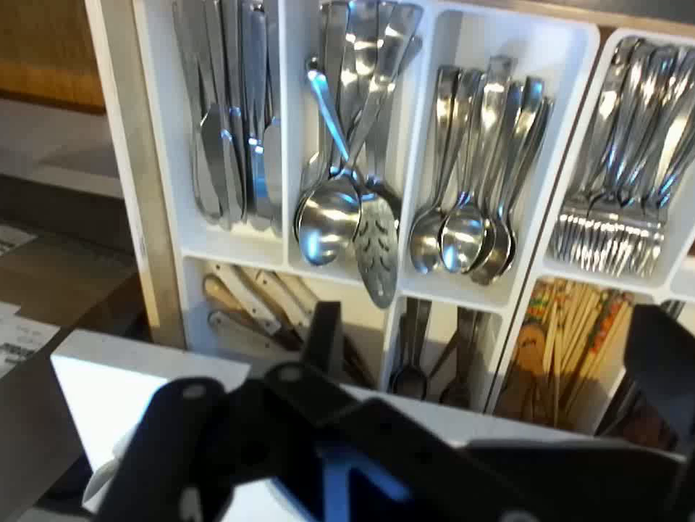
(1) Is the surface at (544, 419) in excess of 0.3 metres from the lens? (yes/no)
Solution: Yes.
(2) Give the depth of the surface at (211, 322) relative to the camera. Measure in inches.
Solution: I'd estimate 26.2 inches.
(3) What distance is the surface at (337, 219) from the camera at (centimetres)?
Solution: Maybe 51.5 centimetres.
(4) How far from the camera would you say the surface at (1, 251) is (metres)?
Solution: Close to 0.900 metres.
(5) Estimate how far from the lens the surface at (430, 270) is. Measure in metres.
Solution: I'd estimate 0.540 metres.
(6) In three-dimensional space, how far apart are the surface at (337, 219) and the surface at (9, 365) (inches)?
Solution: My estimate is 19.5 inches.
